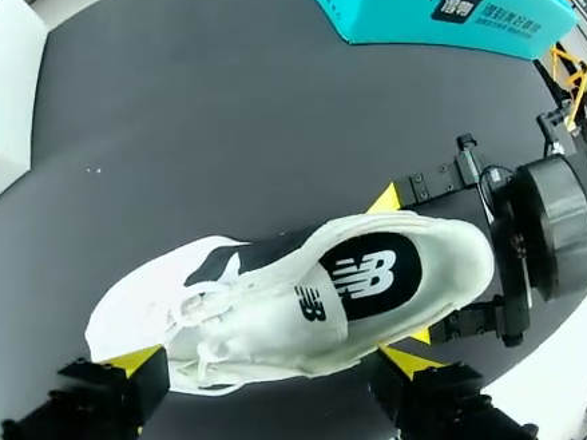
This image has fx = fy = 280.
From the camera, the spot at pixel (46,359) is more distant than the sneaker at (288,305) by 5.0 cm.
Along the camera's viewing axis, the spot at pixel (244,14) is 27.0 cm out.
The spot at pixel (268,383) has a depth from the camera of 21.3 cm.
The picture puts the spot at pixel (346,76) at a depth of 26.1 cm.
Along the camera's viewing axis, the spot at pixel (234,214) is 23.4 cm out.
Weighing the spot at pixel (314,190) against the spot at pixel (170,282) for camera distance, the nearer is the spot at pixel (170,282).
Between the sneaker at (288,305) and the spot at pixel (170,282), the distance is 8.2 cm.
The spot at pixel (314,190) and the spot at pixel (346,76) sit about 13.0 cm from each other.
